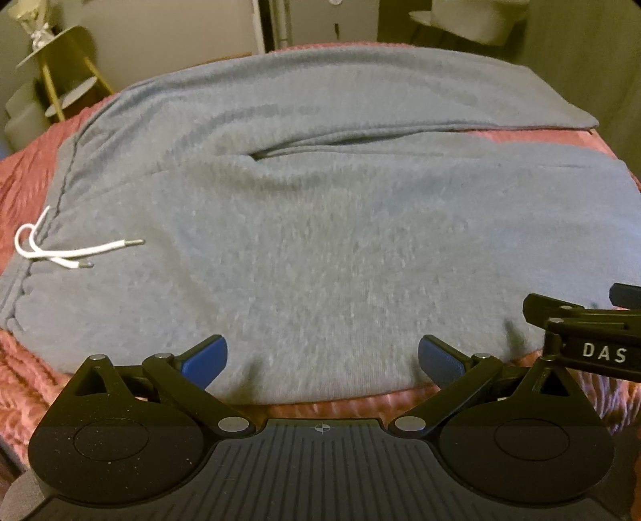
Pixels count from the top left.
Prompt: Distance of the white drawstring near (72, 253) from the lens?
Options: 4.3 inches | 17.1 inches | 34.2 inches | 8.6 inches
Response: 8.6 inches

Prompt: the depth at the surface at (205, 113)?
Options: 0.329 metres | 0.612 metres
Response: 0.329 metres

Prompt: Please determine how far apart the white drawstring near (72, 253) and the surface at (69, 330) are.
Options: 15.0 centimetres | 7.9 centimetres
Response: 7.9 centimetres

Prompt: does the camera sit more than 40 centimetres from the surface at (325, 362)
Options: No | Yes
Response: No

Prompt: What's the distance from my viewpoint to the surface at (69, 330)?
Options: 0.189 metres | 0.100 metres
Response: 0.189 metres

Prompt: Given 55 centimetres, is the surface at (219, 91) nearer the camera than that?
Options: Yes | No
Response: Yes

